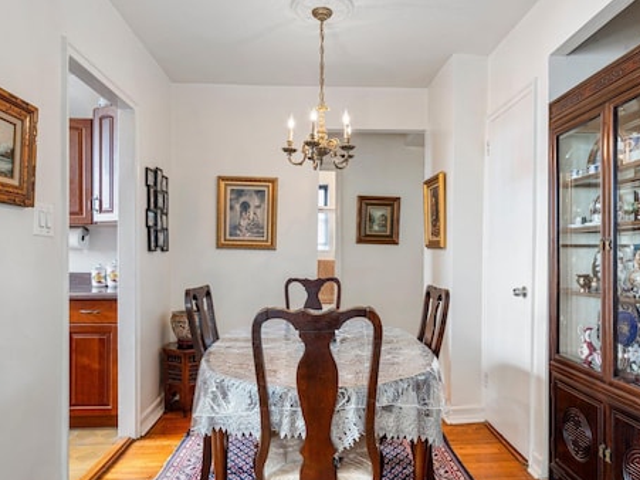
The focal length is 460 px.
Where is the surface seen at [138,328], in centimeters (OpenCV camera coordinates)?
(-119, 59, 304)

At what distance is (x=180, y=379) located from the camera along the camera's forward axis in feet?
11.1

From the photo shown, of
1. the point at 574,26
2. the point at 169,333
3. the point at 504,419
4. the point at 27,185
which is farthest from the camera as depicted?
the point at 169,333

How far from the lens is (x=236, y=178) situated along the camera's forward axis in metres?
3.90

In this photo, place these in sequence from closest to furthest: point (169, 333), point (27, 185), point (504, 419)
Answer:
point (27, 185) < point (504, 419) < point (169, 333)

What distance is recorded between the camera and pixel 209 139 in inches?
154

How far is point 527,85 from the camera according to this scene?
104 inches

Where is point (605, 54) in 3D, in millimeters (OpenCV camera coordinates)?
(1529, -990, 2411)

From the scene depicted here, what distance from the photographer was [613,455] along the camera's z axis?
71.5 inches

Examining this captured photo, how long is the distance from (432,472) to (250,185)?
2658 mm

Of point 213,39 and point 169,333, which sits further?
point 169,333

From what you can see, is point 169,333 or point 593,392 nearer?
point 593,392

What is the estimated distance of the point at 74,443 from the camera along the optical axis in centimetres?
291

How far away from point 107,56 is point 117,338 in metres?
1.74

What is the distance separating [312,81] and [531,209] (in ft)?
6.86

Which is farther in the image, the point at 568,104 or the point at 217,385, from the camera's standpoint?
the point at 568,104

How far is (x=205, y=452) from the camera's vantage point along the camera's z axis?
2.03m

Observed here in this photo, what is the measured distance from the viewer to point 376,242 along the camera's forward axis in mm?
5271

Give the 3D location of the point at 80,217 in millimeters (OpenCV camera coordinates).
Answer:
(-1801, -161, 3520)

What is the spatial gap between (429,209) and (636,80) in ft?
6.91

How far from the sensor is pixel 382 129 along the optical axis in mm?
3967

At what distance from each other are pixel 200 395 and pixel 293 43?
92.1 inches

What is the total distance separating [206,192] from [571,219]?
9.15 ft
